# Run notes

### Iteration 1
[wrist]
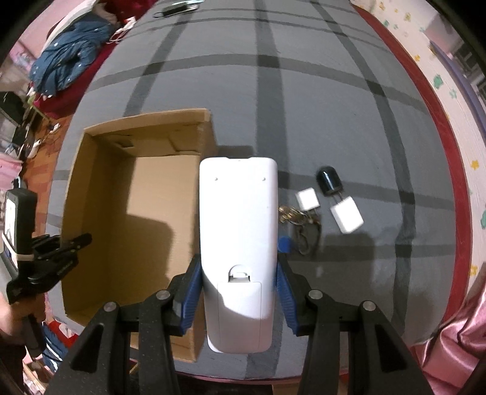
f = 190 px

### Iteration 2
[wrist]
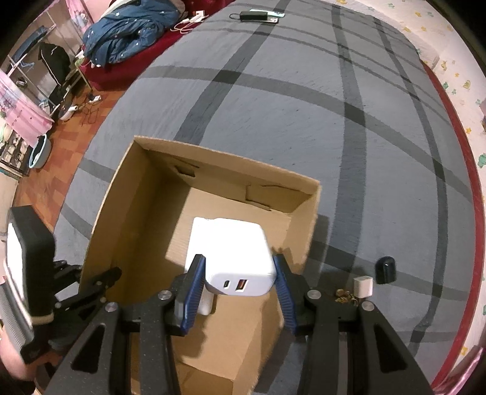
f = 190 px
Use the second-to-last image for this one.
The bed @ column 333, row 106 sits 318 millimeters from the camera.
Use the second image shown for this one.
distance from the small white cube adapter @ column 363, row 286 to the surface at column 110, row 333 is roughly 306 millimeters
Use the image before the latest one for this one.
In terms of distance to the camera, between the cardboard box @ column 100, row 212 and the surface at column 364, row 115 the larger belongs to the surface at column 364, row 115.
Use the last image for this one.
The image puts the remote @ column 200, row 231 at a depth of 254 millimeters.
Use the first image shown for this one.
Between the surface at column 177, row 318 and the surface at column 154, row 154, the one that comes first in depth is the surface at column 177, row 318.
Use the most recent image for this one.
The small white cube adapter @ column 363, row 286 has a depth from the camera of 224 millimeters.
